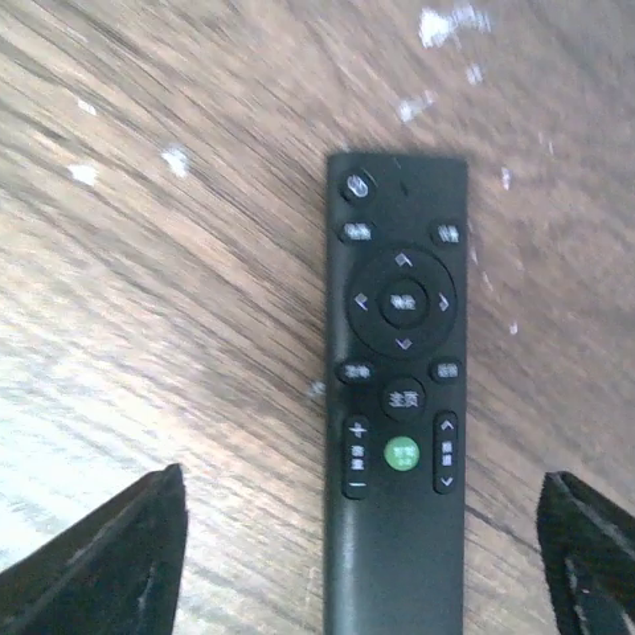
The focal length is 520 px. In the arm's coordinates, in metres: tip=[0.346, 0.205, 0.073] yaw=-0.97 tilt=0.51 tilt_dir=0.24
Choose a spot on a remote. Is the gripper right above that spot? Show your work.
Remote: at (398, 397)
Where the gripper would land: (345, 456)
Offset right in the image ≈ 0.013 m
Offset up in the image ≈ 0.015 m
Image right, in the arm's axes = (cos(yaw), sin(yaw)) = (cos(-0.97), sin(-0.97)) = (0.565, -0.825)
Image up, in the arm's axes = (-sin(yaw), cos(yaw)) = (0.825, 0.565)
Move = offset right × image right + offset up × image up = 0.013 × (0.565, -0.825) + 0.015 × (0.825, 0.565) = (0.020, -0.002) m
Goal = tip + move = (0.346, 0.205) + (0.020, -0.002) = (0.366, 0.203) m
Length of the move = √(0.020² + (-0.002)²) = 0.02010 m
Lined up (within 0.02 m)? 0.02010 ≥ 0.02, so no
